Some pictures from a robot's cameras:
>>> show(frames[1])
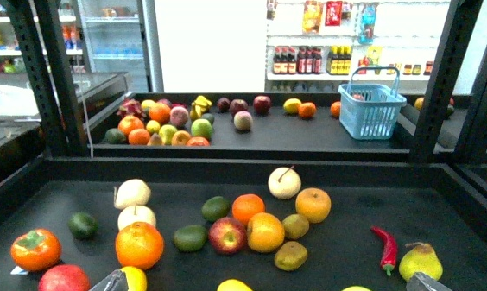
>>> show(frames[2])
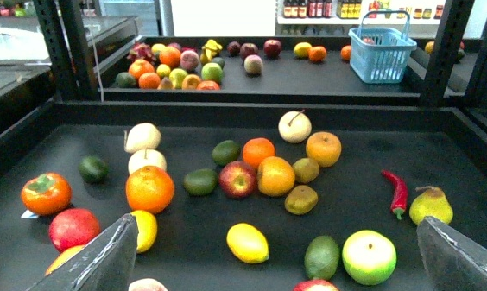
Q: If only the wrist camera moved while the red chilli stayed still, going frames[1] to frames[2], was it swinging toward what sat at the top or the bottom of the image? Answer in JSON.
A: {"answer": "the bottom"}
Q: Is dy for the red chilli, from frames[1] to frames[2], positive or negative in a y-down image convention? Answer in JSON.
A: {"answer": "negative"}
